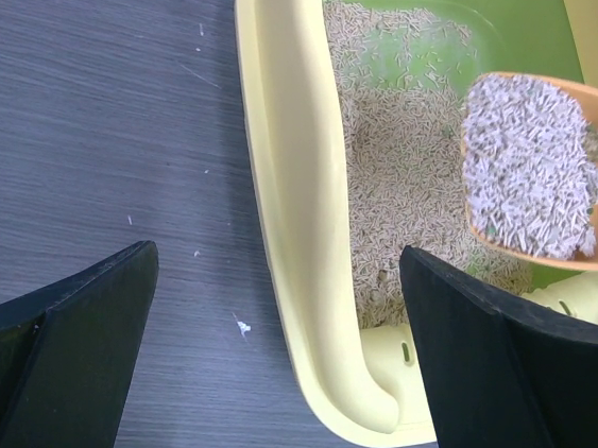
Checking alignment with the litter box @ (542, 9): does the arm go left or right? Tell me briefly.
Pretty sure it's right.
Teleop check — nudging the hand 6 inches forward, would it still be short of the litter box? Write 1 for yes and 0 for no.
1
